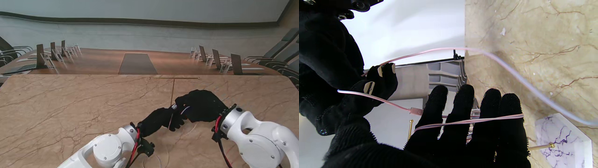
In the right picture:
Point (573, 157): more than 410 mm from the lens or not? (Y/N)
N.
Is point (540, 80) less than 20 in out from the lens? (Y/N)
Y.
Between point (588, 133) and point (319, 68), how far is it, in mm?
301 mm.
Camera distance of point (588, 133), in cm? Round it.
16 cm.
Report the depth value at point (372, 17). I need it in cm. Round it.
134 cm.
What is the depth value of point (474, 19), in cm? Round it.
54 cm.
